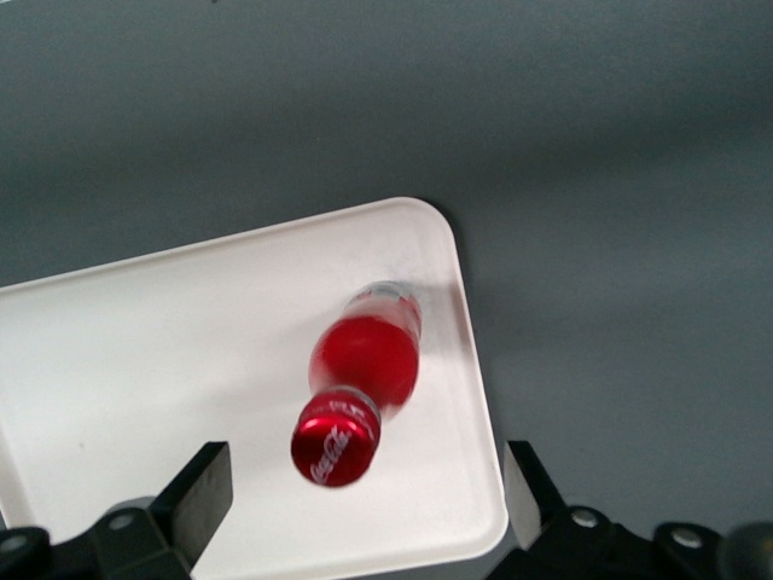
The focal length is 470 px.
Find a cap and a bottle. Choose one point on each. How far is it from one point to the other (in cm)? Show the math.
Cap: pixel (336, 434), depth ≈ 14.6 cm
Bottle: pixel (364, 367), depth ≈ 18.9 cm
Gap across the image ≈ 1.5 cm
Depth gap = 18.9 - 14.6 = 4.3 cm
Straight-line distance = √(gap across the image² + depth gap²) = √(1.5² + 4.3²) = 4.6 cm
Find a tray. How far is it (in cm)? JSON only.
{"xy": [149, 357], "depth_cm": 32.9}
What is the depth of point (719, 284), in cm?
31.1
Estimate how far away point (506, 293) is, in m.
0.316
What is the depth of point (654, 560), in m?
0.090
